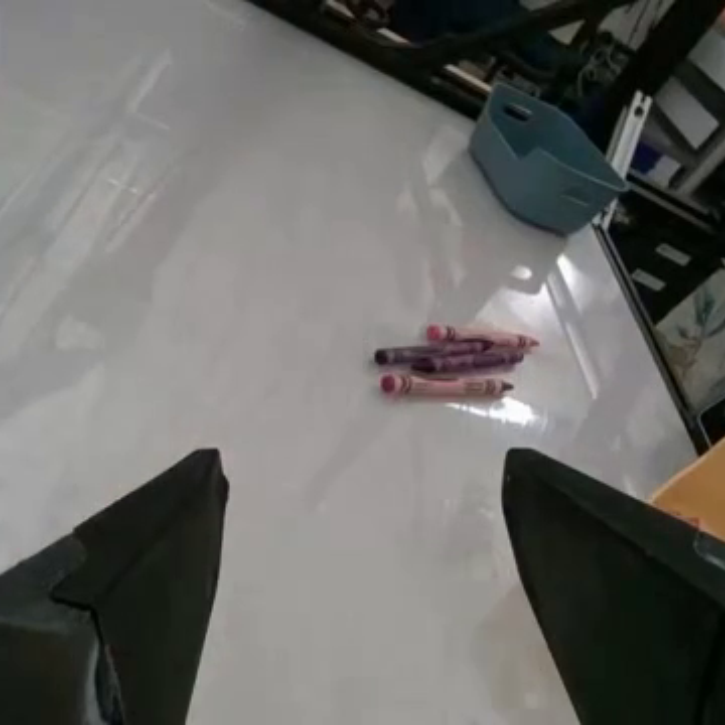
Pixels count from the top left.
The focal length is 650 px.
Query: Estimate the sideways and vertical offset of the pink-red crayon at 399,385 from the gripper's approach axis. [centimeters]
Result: Right 3.9 cm, then down 7.0 cm
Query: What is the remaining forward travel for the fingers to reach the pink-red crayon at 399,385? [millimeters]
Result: 223 mm
